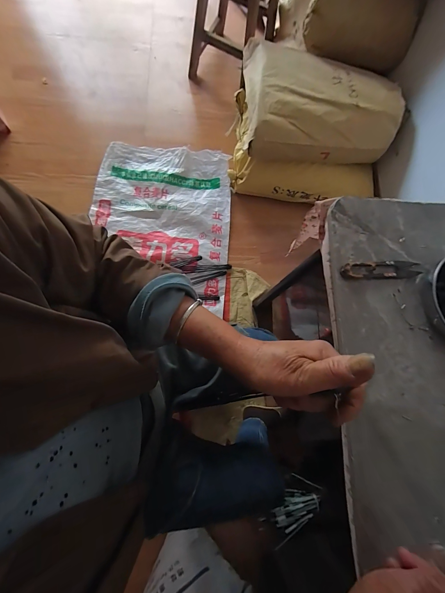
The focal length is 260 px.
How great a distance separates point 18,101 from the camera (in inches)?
52.11

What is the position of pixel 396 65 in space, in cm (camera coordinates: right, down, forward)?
(76.2, -101.5, 116.6)

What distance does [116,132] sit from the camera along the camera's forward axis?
1337mm

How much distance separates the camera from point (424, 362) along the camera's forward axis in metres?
0.351

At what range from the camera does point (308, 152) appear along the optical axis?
41.55 inches

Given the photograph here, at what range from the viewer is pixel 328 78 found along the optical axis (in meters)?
1.007

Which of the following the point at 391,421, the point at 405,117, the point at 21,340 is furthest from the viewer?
the point at 405,117

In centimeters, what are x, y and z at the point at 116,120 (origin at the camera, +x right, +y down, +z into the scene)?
(-56.1, -92.9, 136.7)

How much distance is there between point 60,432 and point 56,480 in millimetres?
34

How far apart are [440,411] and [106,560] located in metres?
0.408

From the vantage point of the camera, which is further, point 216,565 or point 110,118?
point 110,118

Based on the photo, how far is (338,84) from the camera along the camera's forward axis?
3.268 ft

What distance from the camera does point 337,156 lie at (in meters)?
1.093

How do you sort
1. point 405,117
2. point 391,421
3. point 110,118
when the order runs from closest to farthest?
point 391,421 < point 405,117 < point 110,118

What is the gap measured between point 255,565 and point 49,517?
3.438 feet

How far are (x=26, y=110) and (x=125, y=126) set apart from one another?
50.8 centimetres

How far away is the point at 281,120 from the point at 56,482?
1.139 metres

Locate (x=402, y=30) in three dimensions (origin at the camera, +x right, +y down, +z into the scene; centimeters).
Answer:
(71.2, -105.3, 105.6)

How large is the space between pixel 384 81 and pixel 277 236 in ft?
2.277

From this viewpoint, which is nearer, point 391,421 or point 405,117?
point 391,421

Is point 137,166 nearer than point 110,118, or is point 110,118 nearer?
point 137,166

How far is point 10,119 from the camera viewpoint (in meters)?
1.316

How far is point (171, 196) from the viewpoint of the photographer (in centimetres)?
120.5
